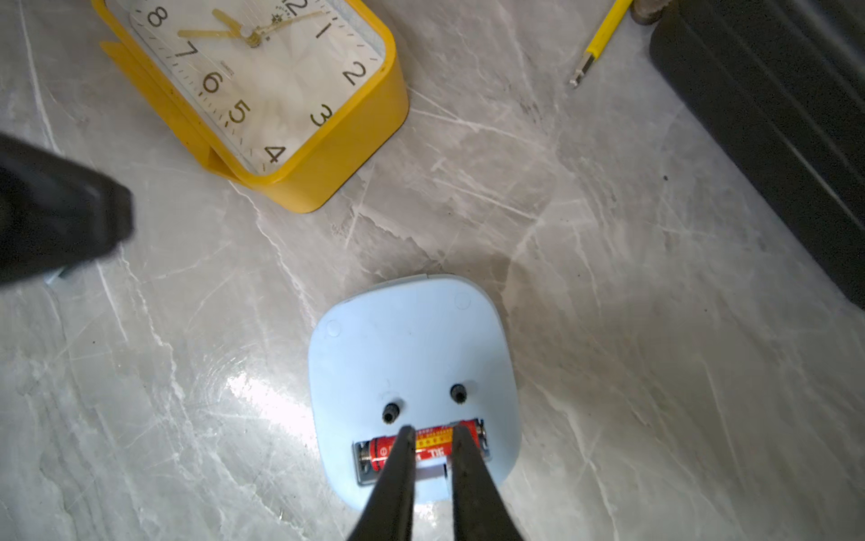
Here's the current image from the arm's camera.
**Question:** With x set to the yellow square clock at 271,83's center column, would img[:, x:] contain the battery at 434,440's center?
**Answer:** yes

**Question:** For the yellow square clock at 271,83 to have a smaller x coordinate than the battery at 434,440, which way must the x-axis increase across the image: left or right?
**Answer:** right

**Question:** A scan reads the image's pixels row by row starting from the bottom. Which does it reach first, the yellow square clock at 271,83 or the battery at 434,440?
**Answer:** the battery

